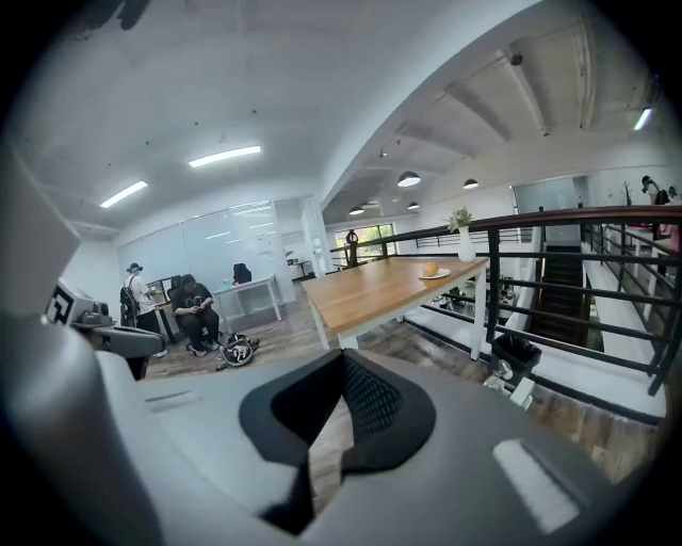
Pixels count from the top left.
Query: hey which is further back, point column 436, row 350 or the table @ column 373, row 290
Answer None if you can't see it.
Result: point column 436, row 350
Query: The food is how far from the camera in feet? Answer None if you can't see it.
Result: about 2.3 ft
